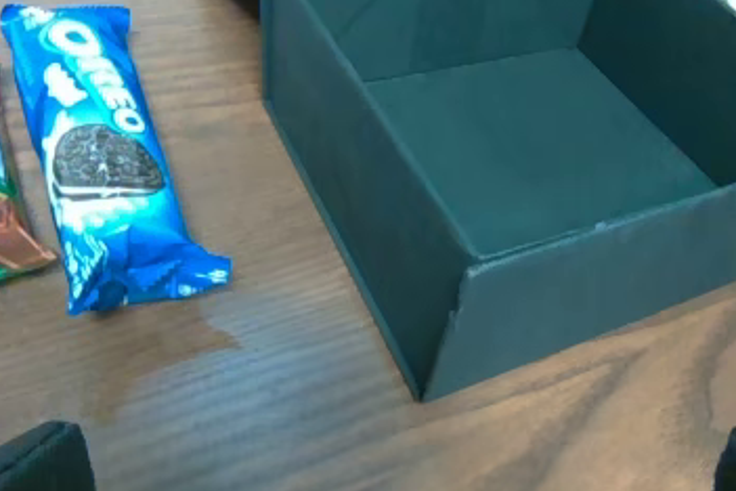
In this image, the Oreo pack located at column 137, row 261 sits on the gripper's left.
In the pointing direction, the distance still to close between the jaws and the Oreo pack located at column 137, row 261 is 13.5 centimetres.
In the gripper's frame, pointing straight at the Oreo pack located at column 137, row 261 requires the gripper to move down.
